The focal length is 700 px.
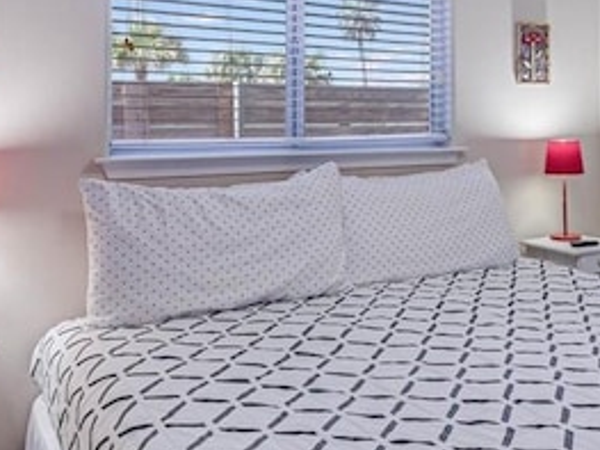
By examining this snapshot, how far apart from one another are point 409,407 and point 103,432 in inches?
25.2

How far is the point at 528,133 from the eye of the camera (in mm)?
3470

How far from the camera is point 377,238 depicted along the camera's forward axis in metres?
2.66

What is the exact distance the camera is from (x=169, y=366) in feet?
6.14

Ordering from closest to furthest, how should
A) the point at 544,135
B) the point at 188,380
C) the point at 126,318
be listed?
the point at 188,380
the point at 126,318
the point at 544,135

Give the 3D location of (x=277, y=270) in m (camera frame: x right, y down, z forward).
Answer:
(-0.06, 0.14, 2.42)

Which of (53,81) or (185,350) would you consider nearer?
(185,350)

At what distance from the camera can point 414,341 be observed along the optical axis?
1.96 metres

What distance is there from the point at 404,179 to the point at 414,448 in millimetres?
1609

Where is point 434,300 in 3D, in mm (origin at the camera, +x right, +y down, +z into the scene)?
(459, 247, 2363)

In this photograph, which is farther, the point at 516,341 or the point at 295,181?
the point at 295,181

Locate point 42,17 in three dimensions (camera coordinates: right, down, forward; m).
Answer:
(-0.84, -0.70, 2.44)

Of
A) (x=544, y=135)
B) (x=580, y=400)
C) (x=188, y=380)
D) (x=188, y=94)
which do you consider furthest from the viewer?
(x=544, y=135)

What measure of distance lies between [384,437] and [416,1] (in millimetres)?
2329

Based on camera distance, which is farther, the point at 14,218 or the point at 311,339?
the point at 14,218

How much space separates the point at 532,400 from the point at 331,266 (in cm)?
110

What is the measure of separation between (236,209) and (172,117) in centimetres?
54

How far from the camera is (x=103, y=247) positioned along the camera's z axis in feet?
7.46

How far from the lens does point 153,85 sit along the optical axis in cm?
270

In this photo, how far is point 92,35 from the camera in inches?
99.3

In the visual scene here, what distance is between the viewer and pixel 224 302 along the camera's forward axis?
2340mm

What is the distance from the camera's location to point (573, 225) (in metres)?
3.67

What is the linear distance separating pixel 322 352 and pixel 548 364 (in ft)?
1.91
